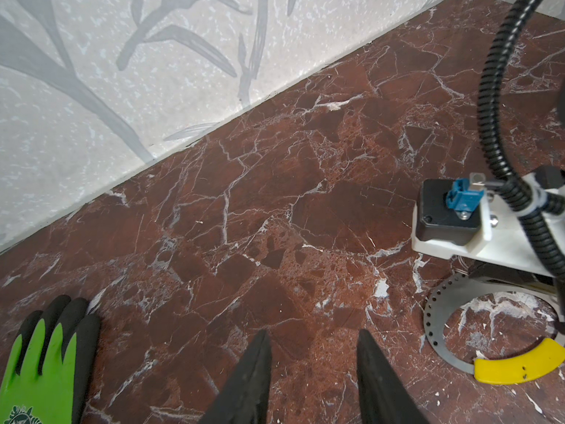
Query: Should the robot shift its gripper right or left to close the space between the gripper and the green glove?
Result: left
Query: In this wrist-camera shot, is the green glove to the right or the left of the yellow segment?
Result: left
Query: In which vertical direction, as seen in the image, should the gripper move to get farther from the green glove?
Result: up
